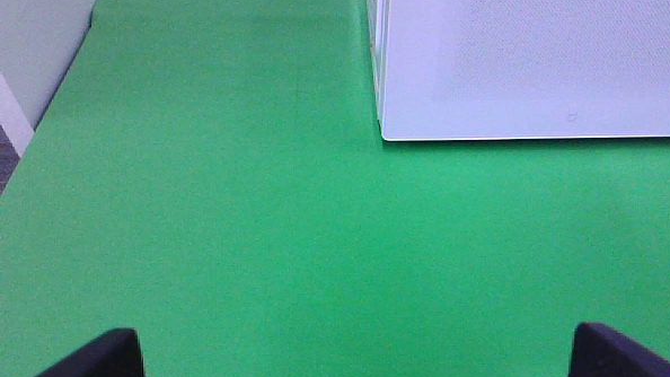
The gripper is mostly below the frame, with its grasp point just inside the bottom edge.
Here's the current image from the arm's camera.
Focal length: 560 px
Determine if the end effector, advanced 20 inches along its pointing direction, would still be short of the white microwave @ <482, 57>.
nope
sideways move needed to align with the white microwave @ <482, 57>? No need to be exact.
11 centimetres right
